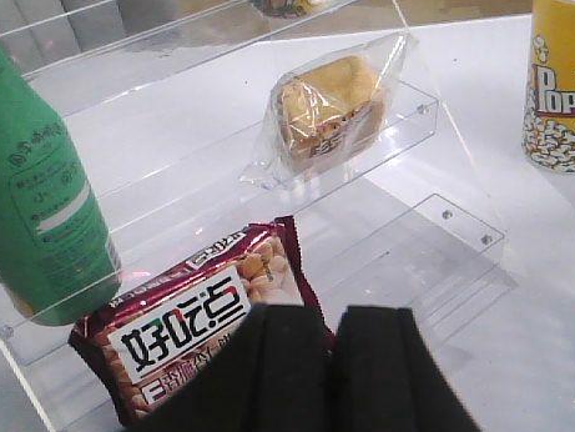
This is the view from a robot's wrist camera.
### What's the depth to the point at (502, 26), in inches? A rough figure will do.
Around 32 in

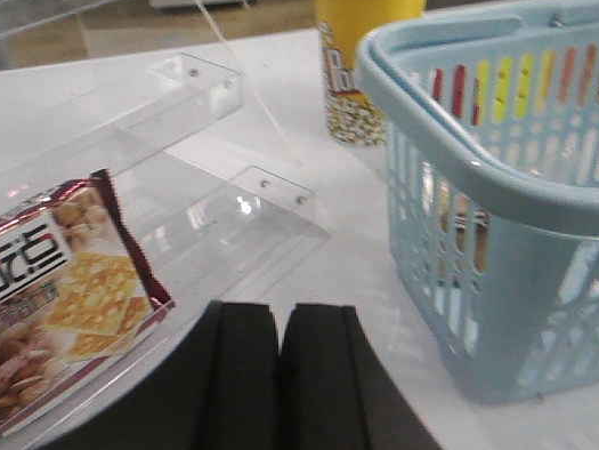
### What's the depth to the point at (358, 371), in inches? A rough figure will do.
Around 4 in

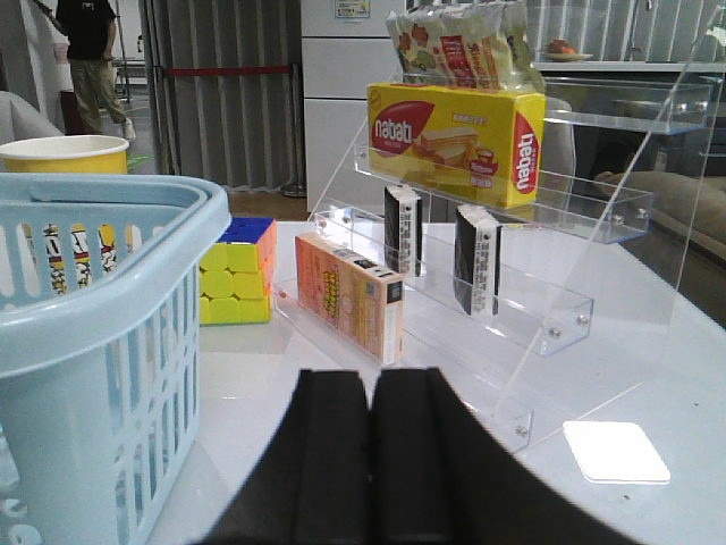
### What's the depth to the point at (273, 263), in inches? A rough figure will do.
Around 24 in

